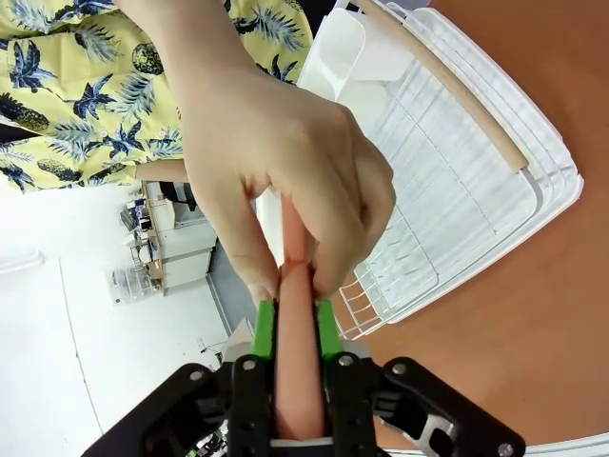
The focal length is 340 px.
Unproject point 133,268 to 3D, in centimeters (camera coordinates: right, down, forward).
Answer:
(-267.6, 51.4, 493.5)

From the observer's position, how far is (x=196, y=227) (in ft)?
14.550

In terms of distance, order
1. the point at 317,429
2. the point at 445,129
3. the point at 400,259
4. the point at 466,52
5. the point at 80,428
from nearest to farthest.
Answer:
the point at 317,429 < the point at 466,52 < the point at 445,129 < the point at 400,259 < the point at 80,428

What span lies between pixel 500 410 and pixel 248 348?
0.478 m

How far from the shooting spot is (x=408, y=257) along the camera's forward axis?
532 mm

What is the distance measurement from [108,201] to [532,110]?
514.7 centimetres

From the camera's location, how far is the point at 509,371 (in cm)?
39.0

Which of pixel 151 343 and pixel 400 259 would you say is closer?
pixel 400 259

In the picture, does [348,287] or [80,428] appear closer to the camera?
[348,287]

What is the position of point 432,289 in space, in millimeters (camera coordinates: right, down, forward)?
(193, 83, 495)

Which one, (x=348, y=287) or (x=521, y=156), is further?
(x=348, y=287)

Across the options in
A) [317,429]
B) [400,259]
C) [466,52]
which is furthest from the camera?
[400,259]

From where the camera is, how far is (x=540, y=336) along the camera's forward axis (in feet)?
1.131

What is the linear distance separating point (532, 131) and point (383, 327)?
442 millimetres

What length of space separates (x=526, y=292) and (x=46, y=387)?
564.8 cm

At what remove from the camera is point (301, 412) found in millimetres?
89

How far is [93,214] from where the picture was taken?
4415mm

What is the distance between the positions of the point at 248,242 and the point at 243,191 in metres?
0.026

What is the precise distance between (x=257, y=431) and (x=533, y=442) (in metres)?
0.502

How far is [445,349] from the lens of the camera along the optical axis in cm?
49.5

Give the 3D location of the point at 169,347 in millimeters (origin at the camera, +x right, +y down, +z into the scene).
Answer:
(-2020, 1674, 4717)

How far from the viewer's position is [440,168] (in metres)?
0.440

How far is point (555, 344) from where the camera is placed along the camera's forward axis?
1.066 feet
